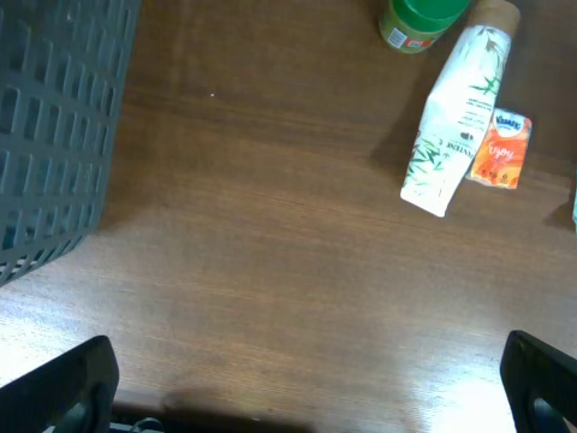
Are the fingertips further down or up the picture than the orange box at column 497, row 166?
down
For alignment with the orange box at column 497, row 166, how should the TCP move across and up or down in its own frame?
right: 18.9 cm, down: 5.7 cm
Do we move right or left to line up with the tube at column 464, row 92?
right
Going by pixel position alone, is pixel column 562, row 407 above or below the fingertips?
below
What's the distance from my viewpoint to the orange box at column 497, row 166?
40.0 cm
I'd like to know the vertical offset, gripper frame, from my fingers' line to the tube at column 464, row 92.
up: 1.4 cm
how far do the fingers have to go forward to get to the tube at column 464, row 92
33.0 cm
